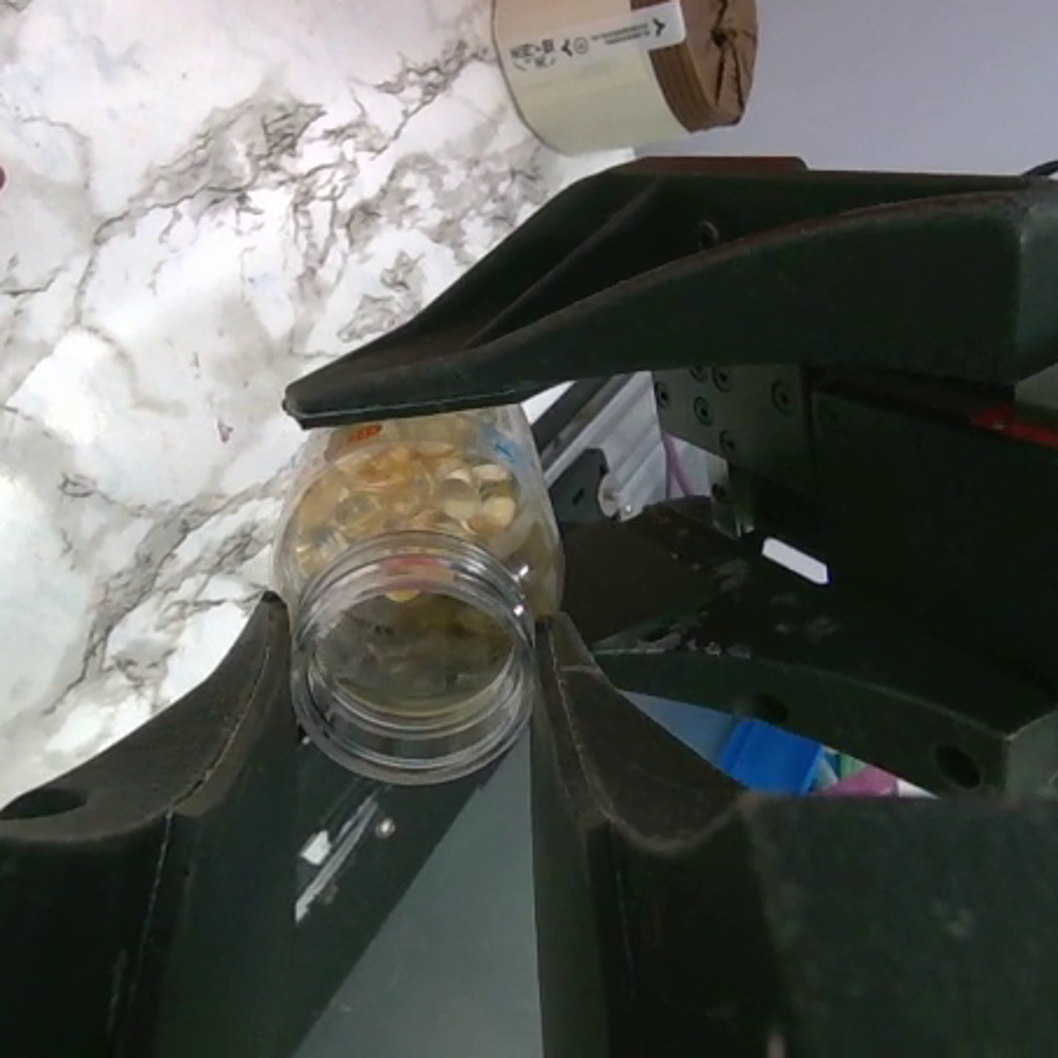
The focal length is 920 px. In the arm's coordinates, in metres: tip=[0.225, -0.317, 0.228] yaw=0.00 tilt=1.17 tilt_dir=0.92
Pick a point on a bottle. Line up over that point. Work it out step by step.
Bottle: at (416, 557)
Going straight down, the gripper lands at: (427, 623)
Gap right in the picture: about -0.016 m
Gap up in the picture: about 0.013 m
Picture right, in the arm's axes = (cos(yaw), sin(yaw)) = (cos(0.00), sin(0.00)) = (1.000, 0.000)
Picture up, in the arm's axes = (-sin(yaw), cos(yaw)) = (0.000, 1.000)
Move = gap right * picture right + gap up * picture up = -0.016 * (1.000, 0.000) + 0.013 * (0.000, 1.000) = (-0.016, 0.013) m
Target = tip + move = (0.225, -0.317) + (-0.016, 0.013) = (0.209, -0.304) m
Distance to move = sqrt((-0.016)^2 + 0.013^2) = 0.021 m
Already lined up (within 0.02 m)? 0.021 >= 0.02, so no
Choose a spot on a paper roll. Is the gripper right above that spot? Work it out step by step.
Paper roll: at (624, 31)
Going straight down, the gripper lands at: (427, 623)
Gap right in the picture: about 0.317 m
Gap up in the picture: about 0.246 m
Picture right, in the arm's axes = (cos(yaw), sin(yaw)) = (cos(0.00), sin(0.00)) = (1.000, 0.000)
Picture up, in the arm's axes = (-sin(yaw), cos(yaw)) = (0.000, 1.000)
Move = gap right * picture right + gap up * picture up = 0.317 * (1.000, 0.000) + 0.246 * (0.000, 1.000) = (0.317, 0.246) m
Target = tip + move = (0.225, -0.317) + (0.317, 0.246) = (0.542, -0.071) m
Distance to move = sqrt(0.317^2 + 0.246^2) = 0.401 m
Lined up (within 0.02 m)? 0.401 >= 0.02, so no
